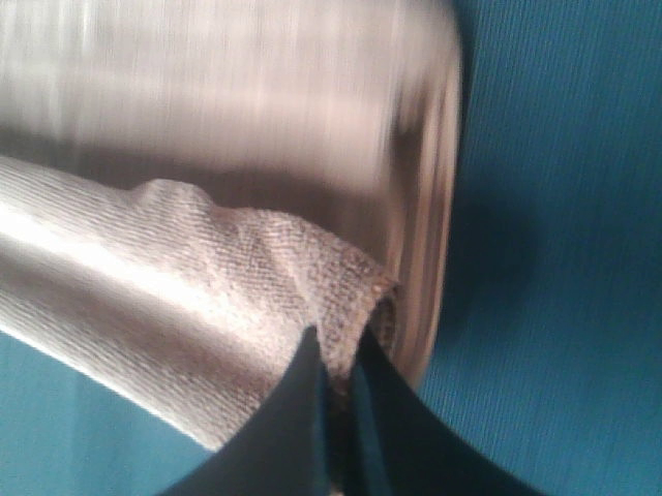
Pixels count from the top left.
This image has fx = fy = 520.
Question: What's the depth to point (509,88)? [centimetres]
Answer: 14.6 cm

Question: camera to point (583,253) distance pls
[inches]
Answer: 5.7 in

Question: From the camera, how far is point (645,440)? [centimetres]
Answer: 14.8 cm

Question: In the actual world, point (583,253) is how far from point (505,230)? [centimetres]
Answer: 2.2 cm

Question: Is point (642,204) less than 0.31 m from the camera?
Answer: Yep

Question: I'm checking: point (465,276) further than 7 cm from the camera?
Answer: Yep

